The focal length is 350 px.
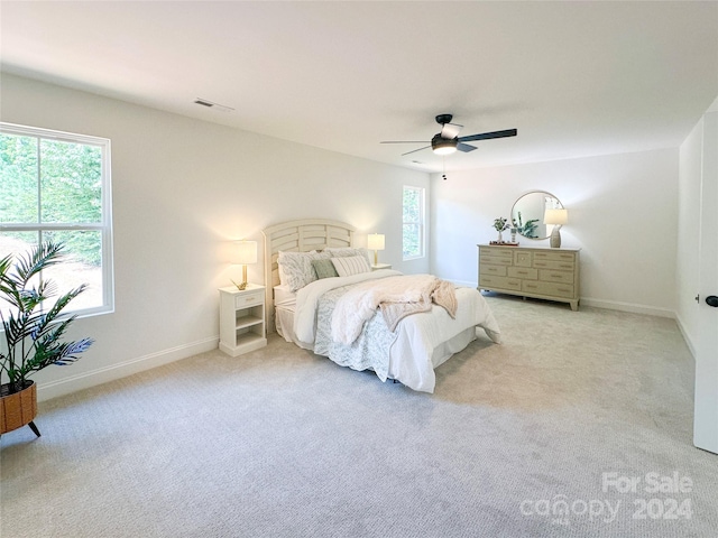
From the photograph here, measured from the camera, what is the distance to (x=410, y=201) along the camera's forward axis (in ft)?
24.0

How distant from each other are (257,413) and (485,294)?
5.34m

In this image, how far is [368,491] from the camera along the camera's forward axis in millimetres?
1839

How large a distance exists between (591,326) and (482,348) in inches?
75.2

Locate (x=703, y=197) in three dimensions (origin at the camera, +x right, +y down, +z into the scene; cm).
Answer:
(222, -46, 222)

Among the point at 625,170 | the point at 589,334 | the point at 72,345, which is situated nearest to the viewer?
the point at 72,345

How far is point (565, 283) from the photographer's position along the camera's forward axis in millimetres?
5566

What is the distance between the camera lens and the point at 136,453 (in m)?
2.14

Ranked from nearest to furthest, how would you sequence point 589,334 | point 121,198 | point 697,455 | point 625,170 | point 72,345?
1. point 697,455
2. point 72,345
3. point 121,198
4. point 589,334
5. point 625,170

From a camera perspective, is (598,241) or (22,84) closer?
(22,84)

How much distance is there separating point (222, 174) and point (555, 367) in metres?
4.07

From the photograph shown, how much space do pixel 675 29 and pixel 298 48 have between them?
7.27 feet

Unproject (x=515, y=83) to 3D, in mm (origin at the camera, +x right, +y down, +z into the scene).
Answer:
(1247, -1480, 2752)

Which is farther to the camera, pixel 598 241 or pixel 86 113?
pixel 598 241

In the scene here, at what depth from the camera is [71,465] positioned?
203 cm

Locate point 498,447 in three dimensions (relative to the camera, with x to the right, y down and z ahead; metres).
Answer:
(0.88, 1.13, 2.18)

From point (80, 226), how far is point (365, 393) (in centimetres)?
285

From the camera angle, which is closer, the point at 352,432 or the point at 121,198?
the point at 352,432

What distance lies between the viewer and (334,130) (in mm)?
4121

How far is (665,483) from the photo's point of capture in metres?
1.87

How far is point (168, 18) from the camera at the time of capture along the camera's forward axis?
1881 mm

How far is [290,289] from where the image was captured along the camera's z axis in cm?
416

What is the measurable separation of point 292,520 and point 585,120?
14.6ft
